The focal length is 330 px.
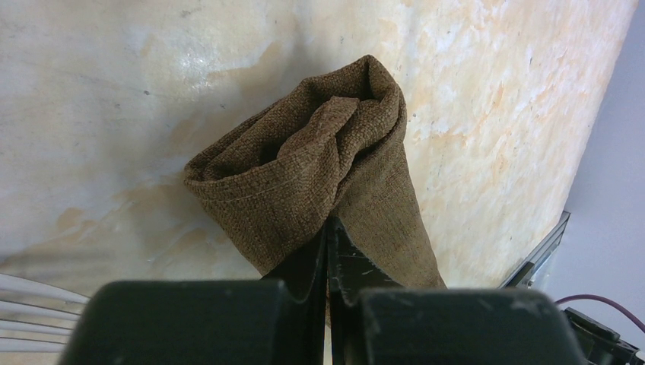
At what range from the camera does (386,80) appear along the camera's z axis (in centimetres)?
12.2

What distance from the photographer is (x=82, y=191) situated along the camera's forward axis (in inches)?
3.52

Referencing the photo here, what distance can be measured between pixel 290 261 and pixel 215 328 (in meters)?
0.062

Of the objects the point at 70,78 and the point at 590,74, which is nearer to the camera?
the point at 70,78

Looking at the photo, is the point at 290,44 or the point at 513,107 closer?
the point at 290,44

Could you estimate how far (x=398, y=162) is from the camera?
0.480 ft

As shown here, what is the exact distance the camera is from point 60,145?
83 mm

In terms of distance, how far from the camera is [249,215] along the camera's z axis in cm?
10.4

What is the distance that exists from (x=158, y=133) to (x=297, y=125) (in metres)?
0.045

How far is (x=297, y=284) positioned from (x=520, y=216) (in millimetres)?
427

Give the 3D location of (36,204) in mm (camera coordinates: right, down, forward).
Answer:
(-75, 6, 84)

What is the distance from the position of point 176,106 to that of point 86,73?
23mm

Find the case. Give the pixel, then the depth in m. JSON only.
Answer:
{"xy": [335, 152], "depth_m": 0.112}

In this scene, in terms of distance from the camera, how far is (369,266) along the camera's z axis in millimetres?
90

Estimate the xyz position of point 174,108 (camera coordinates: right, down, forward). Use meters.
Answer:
(-0.046, -0.022, 0.099)

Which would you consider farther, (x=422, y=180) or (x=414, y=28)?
(x=422, y=180)

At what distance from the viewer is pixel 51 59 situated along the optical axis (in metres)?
0.077

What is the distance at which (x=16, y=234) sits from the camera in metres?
0.083
